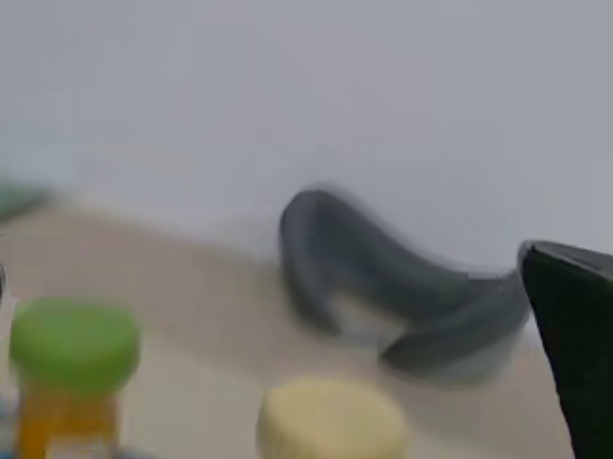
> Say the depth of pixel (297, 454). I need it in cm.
Close to 16.4 cm.
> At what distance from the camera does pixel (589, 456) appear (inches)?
Approximately 3.5 in.
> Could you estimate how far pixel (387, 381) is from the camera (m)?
Somewhere near 0.454 m.
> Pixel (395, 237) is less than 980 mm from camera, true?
yes
